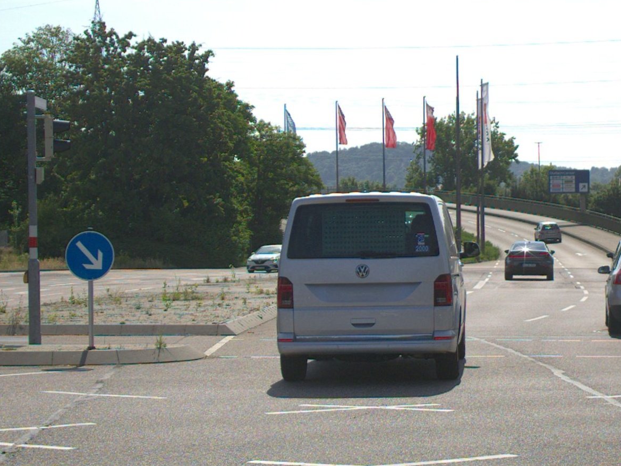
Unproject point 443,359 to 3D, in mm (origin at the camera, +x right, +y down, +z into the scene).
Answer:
(1318, 1241, 17974)

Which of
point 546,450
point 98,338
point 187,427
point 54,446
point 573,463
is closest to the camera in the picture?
point 573,463

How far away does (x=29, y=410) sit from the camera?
1551cm

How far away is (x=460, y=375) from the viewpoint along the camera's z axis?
1804 cm

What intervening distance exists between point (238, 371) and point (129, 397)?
3364 mm

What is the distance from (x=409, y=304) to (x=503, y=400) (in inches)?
69.1

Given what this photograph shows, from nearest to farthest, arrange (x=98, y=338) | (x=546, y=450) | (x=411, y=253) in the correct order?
(x=546, y=450) < (x=411, y=253) < (x=98, y=338)

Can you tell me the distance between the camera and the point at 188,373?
20.2 metres

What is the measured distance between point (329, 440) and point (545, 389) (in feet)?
16.2

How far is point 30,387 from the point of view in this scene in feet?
60.1

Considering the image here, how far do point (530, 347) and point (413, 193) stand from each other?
730cm

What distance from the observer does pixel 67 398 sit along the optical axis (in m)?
16.8

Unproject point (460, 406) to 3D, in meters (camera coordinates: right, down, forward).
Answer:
(1.28, 1.46, 15.42)

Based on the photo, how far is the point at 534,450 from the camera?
39.7ft

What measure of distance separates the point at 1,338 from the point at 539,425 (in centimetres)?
1452

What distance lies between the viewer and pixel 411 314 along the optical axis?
17.5 metres

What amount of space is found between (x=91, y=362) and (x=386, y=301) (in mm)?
5508

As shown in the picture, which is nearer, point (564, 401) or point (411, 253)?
point (564, 401)

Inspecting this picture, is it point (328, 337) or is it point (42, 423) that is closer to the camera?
point (42, 423)

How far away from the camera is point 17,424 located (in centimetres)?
1438

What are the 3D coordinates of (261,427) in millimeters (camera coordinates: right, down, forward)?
(-370, 1471, 13870)

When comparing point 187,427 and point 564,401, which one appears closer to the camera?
point 187,427

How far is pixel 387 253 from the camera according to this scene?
17539 mm
